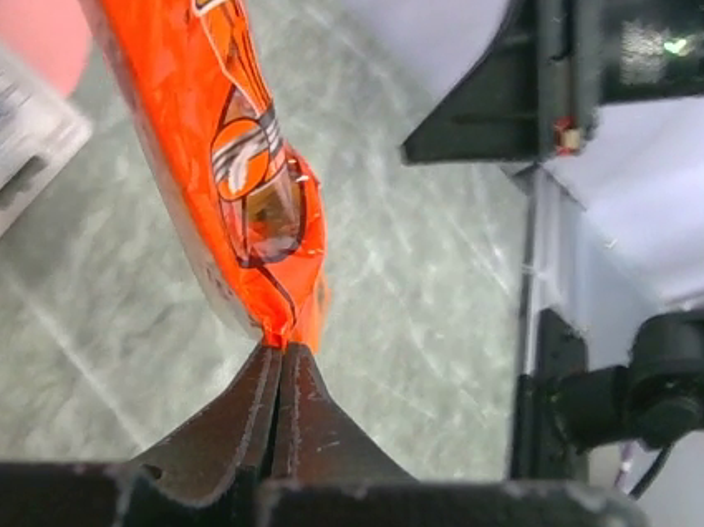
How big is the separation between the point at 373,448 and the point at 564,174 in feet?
2.336

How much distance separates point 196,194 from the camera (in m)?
0.125

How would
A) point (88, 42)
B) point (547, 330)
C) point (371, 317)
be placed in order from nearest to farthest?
point (88, 42)
point (371, 317)
point (547, 330)

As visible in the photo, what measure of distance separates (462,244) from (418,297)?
97 millimetres

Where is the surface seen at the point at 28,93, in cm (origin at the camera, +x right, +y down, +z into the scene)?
(-15.5, -8.2, 30.2)

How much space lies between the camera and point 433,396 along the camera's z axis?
474 mm

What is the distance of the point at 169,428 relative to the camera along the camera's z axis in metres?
0.325

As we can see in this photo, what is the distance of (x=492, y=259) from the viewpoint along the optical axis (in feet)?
1.973

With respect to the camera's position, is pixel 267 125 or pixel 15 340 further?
pixel 15 340

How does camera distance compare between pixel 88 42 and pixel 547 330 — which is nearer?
pixel 88 42

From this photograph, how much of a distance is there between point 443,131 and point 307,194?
0.757ft

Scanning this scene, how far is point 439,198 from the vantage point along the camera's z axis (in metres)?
0.579

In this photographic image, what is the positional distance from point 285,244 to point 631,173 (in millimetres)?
670

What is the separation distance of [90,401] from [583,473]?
42.4cm

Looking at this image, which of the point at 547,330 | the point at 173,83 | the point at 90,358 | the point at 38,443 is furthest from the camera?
the point at 547,330

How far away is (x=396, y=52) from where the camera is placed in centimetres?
62.4

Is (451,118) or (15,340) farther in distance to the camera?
(451,118)

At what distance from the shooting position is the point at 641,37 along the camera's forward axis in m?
0.327

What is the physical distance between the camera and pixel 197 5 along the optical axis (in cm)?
12.0

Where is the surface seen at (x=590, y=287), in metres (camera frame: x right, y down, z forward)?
(0.256, 0.026, 0.713)

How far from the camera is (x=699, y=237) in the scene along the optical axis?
0.777 meters

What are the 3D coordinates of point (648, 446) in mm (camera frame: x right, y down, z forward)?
(225, 139, 501)

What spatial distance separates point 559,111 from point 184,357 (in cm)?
23.4
